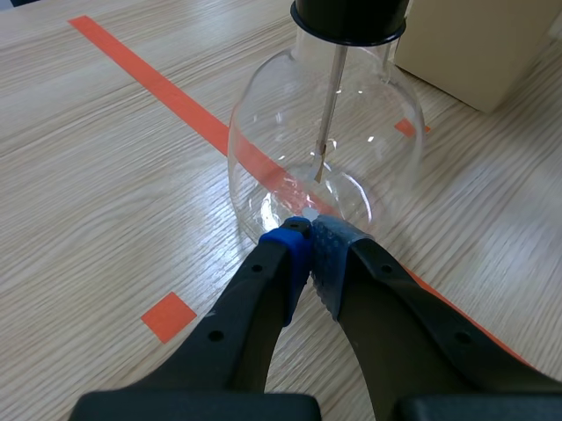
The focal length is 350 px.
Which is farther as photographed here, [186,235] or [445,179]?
[445,179]

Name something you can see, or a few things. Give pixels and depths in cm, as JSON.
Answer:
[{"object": "flask", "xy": [325, 168], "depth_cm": 14.5}]

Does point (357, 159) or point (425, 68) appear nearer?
point (357, 159)

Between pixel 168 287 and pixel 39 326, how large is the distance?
6.3 cm

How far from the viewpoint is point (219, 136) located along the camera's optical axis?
0.252m

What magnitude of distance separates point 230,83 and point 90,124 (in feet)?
0.371

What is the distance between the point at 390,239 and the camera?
0.664 ft

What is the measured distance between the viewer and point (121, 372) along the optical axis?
157mm

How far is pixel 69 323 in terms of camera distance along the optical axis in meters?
0.169

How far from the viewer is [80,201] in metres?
0.213

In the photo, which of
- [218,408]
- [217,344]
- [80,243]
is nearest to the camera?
[218,408]

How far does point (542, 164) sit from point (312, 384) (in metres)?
0.223

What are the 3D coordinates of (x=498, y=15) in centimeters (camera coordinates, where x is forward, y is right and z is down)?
(23.2, 14.6, -13.2)

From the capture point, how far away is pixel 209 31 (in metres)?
0.340

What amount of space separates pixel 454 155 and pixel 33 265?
27.5 cm

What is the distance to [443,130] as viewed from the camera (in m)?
0.261

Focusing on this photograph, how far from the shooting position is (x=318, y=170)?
5.65 inches

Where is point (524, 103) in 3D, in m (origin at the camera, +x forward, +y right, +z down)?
(0.285, 0.203, -0.089)
